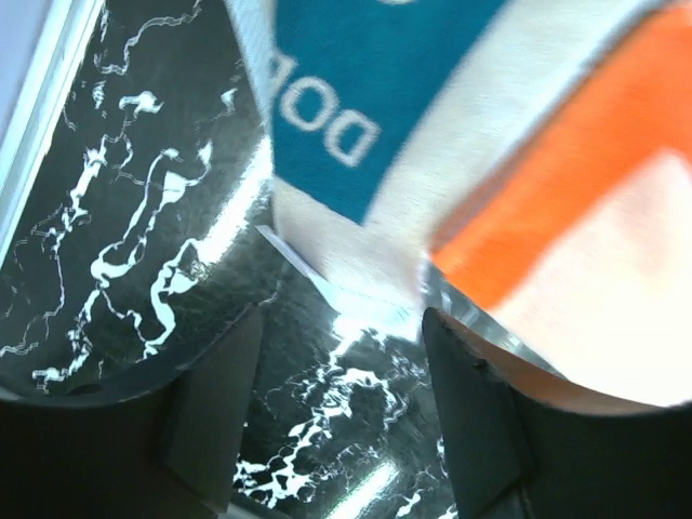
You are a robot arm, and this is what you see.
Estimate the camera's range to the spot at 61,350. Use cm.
I'd estimate 29.6 cm.
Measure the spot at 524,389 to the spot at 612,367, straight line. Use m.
Just about 0.245 m.
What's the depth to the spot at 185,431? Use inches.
Close to 3.2 in.
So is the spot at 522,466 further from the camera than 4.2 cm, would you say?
yes
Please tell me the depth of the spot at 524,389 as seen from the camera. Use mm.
Looks like 76 mm.
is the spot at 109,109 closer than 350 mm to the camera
yes
